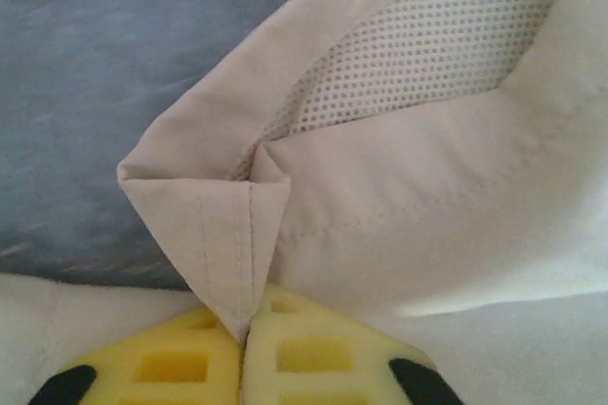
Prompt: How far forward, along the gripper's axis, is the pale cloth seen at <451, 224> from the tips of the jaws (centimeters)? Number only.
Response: 1.0

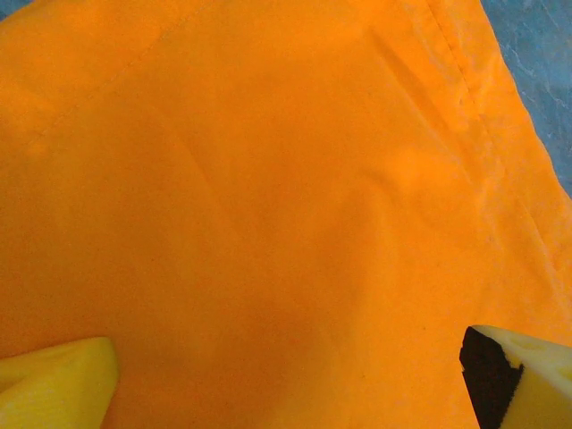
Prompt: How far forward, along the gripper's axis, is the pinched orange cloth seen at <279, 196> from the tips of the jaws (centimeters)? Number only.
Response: 5.5

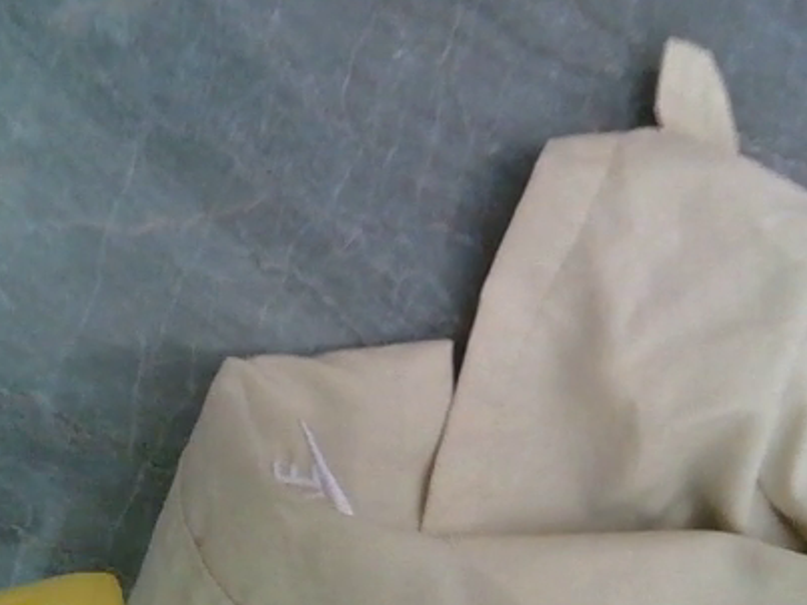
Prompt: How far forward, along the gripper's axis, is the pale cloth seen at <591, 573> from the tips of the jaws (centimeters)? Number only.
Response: 9.2

